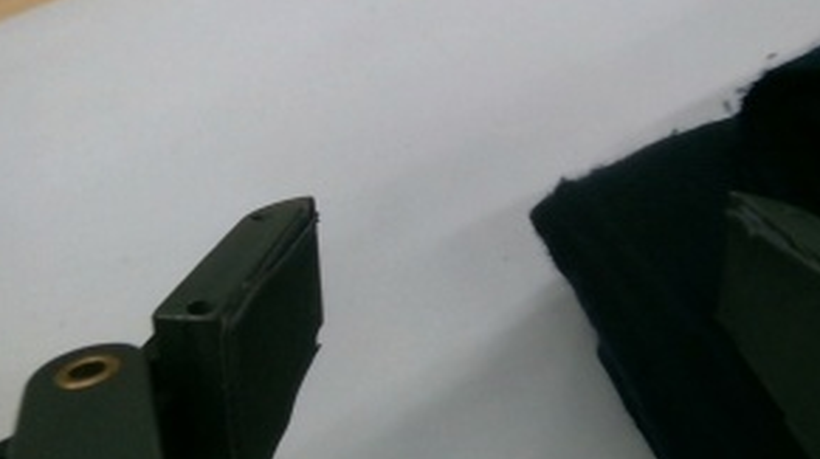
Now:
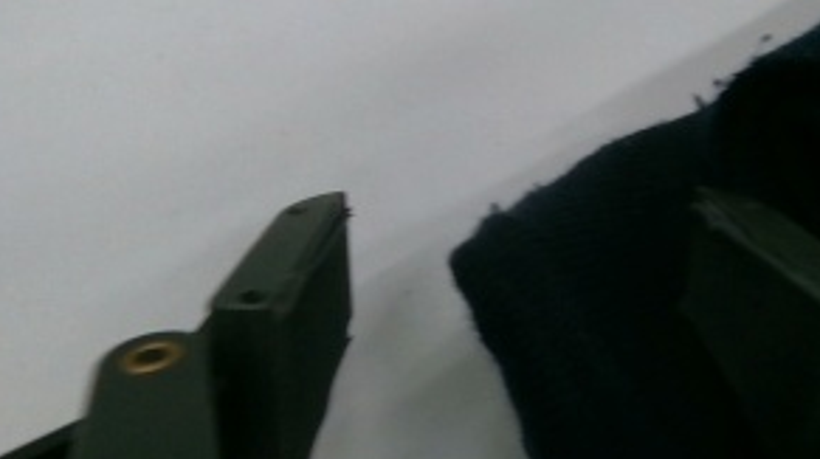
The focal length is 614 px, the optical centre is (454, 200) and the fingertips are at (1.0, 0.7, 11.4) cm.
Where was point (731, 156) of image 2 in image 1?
[757, 161]
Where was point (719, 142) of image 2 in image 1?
[746, 147]
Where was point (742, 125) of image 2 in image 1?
[762, 130]
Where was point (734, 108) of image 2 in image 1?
[753, 111]
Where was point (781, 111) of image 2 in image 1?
[794, 112]
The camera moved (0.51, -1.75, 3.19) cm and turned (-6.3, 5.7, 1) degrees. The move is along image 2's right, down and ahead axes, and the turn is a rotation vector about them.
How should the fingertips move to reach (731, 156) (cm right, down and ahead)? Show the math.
Match in image 1: (757, 161)
Lens distortion: small
Corrected for the turn = (757, 161) rotated by (6.3, -5.7, -1) degrees = (686, 91)
Disparity in y = 91 − 156 = -65 px
Pixels from centre = 91 − 200 = -109 px
Depth = (focal length × move down − pixels from centre × move ahead) ÷ disparity = (614 × (-1.75) − (-109) × 3.19) ÷ (-65) = (-1074.5 − (-347.71)) ÷ (-65) = -726.79 ÷ (-65) = 11.2 cm
Right of the camera = (x − centre x) × depth ÷ focal length = (731 − 454) × 11.2 ÷ 614 = 5.1 cm
Down from the camera = (y − centre y) × depth ÷ focal length = (156 − 200) × 11.2 ÷ 614 = -0.8 cm
Offset = (right, down, depth) − fingertips = (5.1, -0.8, 11.2) − (1.0, 0.7, 11.4) = (4.1, -1.5, -0.2) cm
If I closed now, would that point be between the fingertips? maybe
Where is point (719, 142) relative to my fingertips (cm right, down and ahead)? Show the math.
Match in image 1: (746, 147)
Lens distortion: small
Corrected for the turn = (746, 147) rotated by (6.3, -5.7, -1) degrees = (677, 77)
Disparity in y = 77 − 142 = -65 px
Pixels from centre = 77 − 200 = -123 px
Depth = (focal length × move down − pixels from centre × move ahead) ÷ disparity = (614 × (-1.75) − (-123) × 3.19) ÷ (-65) = (-1074.5 − (-392.37)) ÷ (-65) = -682.13 ÷ (-65) = 10.5 cm
Right of the camera = (x − centre x) × depth ÷ focal length = (719 − 454) × 10.5 ÷ 614 = 4.5 cm
Down from the camera = (y − centre y) × depth ÷ focal length = (142 − 200) × 10.5 ÷ 614 = -1.0 cm
Offset = (right, down, depth) − fingertips = (4.5, -1.0, 10.5) − (1.0, 0.7, 11.4) = (3.5, -1.7, -0.9) cm
If I closed now, would that point be between the fingertips? no
